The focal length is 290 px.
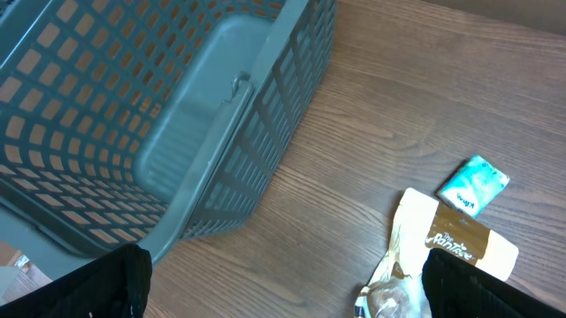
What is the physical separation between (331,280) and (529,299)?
37.3 centimetres

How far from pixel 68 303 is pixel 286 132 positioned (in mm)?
333

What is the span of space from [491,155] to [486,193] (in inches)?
2.81

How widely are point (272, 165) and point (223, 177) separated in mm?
157

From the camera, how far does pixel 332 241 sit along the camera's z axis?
0.421m

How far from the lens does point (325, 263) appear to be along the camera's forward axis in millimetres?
415

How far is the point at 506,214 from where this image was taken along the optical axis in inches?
15.28

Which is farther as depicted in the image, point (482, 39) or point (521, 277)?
point (482, 39)

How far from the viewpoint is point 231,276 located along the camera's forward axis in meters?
0.435

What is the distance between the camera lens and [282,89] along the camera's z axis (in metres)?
0.283

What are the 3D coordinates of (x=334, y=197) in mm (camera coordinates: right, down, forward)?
(77, 57, 437)

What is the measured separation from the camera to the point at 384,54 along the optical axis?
0.488m

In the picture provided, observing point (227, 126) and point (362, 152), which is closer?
point (227, 126)

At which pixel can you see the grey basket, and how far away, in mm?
[178,116], 504 mm

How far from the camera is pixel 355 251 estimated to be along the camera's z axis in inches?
16.19

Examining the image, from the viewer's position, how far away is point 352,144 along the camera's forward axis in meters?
0.455

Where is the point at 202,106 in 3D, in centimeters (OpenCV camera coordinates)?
(-14.1, -9.3, 50.0)

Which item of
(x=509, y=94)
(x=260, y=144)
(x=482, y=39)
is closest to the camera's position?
(x=260, y=144)
